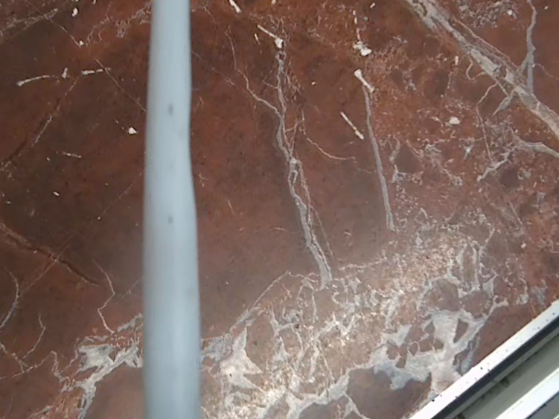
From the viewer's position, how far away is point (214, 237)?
0.769 ft

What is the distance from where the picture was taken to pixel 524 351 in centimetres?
27.5

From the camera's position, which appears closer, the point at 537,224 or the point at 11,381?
the point at 11,381

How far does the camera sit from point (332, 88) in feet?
0.82

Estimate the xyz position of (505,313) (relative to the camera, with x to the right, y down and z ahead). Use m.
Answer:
(0.104, 0.047, 0.271)

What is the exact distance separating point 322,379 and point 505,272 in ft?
0.34

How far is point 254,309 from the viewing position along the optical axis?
0.784 feet

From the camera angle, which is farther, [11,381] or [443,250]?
[443,250]

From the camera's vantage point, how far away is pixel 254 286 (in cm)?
23.9

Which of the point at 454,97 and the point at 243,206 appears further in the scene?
the point at 454,97

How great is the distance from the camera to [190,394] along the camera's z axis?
8.1cm

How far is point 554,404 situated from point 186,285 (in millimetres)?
252

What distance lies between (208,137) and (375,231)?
0.09 metres

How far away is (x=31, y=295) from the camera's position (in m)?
0.21

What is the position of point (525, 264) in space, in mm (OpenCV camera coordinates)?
(115, 24, 275)

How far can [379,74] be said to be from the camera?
25.7 centimetres

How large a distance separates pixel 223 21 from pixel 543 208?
0.18 meters

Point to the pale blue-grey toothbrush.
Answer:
(169, 138)
